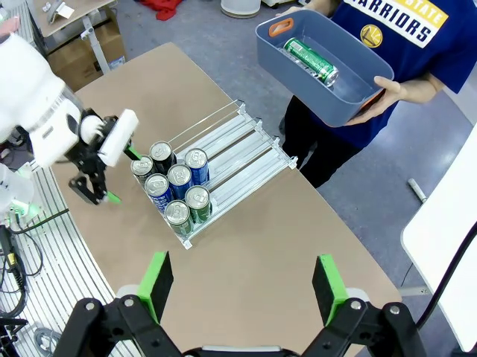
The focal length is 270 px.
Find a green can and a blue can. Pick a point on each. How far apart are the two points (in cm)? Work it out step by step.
Green can: at (326, 72), depth ≈ 50.2 cm
Blue can: at (156, 186), depth ≈ 54.8 cm
Difference across the image ≈ 42.7 cm
Depth difference = 54.8 - 50.2 = 4.6 cm
Distance = sqrt(difference across the image^2 + depth difference^2) = sqrt(42.7^2 + 4.6^2) = 42.9 cm
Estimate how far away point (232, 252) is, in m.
0.648
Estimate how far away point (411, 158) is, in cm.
189.9
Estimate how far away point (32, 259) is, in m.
0.699
